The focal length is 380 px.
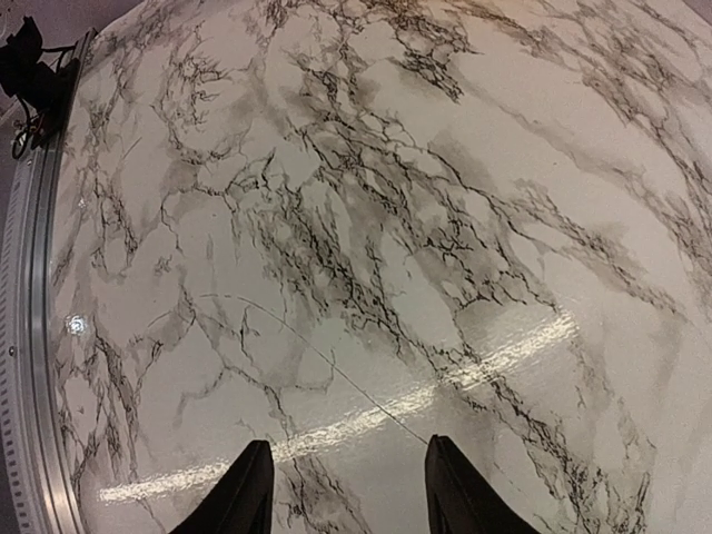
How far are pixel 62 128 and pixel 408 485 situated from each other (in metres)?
0.56

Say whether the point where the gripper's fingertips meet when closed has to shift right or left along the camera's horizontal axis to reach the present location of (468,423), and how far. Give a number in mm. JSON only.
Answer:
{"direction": "right", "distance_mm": 59}

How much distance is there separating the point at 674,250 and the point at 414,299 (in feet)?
0.53

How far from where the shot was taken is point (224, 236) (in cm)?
24.8

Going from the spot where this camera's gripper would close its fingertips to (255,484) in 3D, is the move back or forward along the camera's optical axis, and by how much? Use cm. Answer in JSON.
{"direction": "back", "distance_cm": 1.7}

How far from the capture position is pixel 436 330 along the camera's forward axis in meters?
0.19

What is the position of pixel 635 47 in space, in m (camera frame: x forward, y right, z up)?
(0.219, 0.239, 0.180)

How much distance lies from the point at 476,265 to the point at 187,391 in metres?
0.19

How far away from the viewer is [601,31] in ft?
0.76

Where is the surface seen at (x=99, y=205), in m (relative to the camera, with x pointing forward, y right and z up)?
(0.303, -0.230, 0.055)

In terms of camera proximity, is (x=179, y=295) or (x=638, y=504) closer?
(x=638, y=504)

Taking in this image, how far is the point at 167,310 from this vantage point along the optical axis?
0.785ft

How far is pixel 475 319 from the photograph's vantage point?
18.8cm

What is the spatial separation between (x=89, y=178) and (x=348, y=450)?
35.2 centimetres

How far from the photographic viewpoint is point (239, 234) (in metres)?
0.24

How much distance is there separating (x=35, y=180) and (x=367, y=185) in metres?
0.44

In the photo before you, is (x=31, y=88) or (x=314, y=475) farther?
(x=31, y=88)

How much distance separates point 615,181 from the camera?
19.1 cm

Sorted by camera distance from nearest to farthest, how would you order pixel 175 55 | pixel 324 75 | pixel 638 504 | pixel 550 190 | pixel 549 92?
pixel 638 504 < pixel 550 190 < pixel 549 92 < pixel 324 75 < pixel 175 55

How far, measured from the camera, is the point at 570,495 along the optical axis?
5.64 inches

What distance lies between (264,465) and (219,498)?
2.3 cm

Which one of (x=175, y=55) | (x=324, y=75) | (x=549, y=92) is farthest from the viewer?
(x=175, y=55)

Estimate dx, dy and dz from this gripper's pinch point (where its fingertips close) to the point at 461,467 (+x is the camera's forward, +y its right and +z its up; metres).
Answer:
(-0.019, 0.024, 0.007)

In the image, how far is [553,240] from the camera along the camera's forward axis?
0.19 metres

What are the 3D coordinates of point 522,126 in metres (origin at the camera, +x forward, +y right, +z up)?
(0.220, 0.114, 0.089)

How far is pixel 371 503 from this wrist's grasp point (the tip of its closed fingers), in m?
0.10

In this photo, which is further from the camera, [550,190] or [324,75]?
[324,75]
